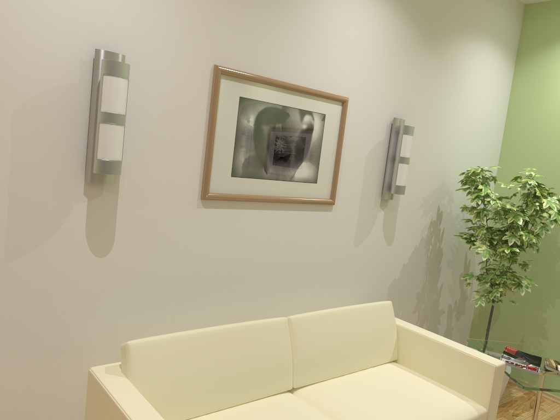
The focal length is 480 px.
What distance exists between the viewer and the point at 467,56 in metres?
3.89

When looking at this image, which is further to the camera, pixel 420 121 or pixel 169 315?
pixel 420 121

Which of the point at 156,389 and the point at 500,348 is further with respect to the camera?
the point at 500,348

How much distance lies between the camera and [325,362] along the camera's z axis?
9.09 feet

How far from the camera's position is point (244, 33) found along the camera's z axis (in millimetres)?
2566

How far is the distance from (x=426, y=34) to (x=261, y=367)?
102 inches

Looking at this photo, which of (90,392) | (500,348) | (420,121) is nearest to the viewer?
(90,392)

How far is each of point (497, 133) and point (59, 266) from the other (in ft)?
12.5

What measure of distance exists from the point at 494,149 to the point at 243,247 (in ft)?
9.18

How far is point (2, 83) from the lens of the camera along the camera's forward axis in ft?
6.28

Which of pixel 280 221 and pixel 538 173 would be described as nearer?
pixel 280 221

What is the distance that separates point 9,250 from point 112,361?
754 mm

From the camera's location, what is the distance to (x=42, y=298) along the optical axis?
2.14 m

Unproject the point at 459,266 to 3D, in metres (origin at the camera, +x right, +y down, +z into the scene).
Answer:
(1.60, 0.50, 4.33)

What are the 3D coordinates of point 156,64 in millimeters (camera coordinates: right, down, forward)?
(-586, -689, 2293)

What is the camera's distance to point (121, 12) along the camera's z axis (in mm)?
2157

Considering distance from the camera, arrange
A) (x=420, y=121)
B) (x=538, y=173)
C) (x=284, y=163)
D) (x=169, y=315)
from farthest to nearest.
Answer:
(x=538, y=173) → (x=420, y=121) → (x=284, y=163) → (x=169, y=315)

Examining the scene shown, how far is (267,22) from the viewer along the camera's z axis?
265cm

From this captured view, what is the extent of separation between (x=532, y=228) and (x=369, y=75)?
85.6 inches

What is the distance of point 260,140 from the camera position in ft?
8.99

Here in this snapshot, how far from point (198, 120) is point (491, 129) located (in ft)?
9.68

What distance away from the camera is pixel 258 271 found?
2888 mm

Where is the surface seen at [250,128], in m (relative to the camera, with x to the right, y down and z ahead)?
(-0.16, -0.45, 2.69)
